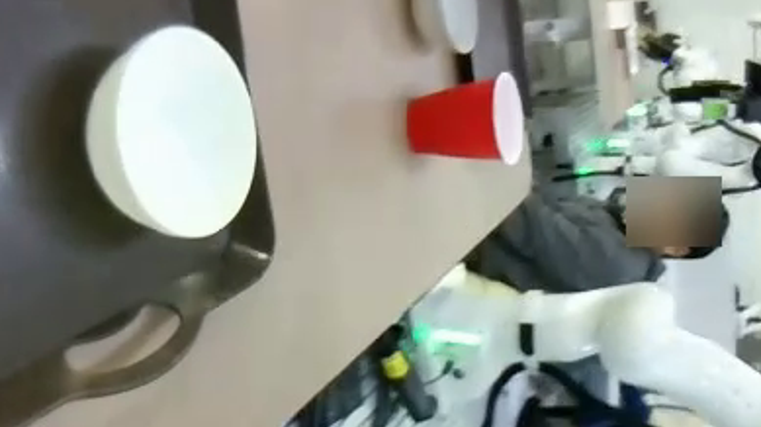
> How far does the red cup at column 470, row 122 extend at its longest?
0.131 metres
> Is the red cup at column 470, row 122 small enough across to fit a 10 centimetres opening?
Yes
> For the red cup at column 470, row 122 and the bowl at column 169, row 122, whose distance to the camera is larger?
The red cup
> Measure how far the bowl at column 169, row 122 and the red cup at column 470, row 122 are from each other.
0.418 metres
